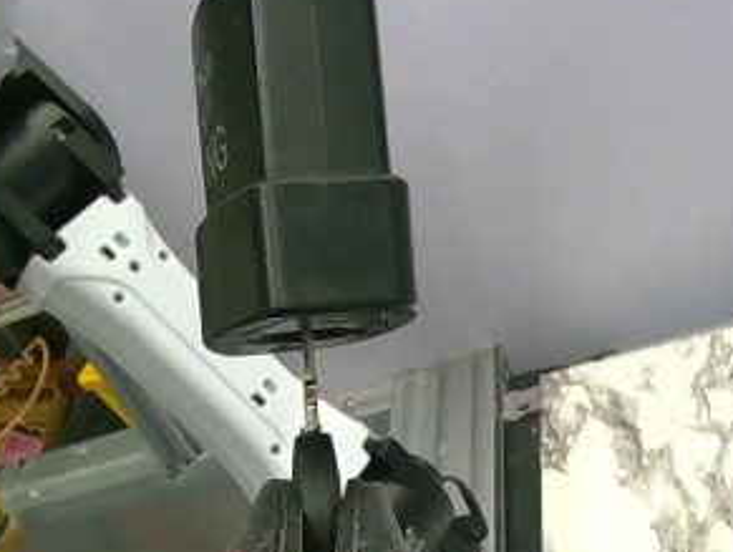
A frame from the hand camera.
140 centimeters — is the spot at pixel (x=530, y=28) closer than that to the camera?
Yes

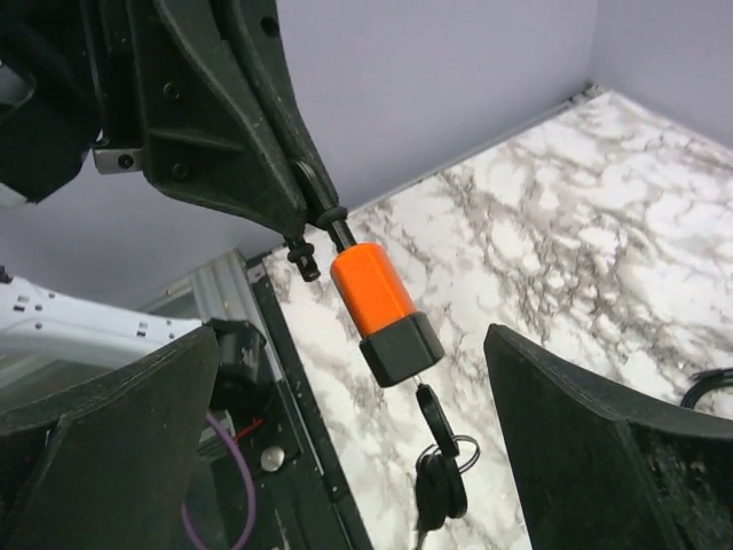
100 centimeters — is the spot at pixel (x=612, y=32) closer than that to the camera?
Yes

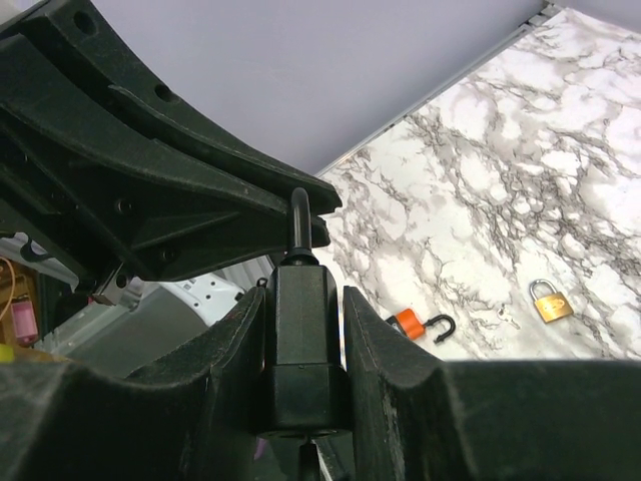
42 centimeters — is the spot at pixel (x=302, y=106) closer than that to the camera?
No

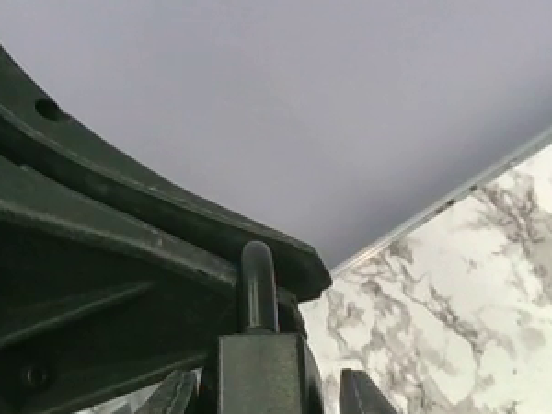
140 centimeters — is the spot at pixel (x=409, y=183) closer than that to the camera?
Yes

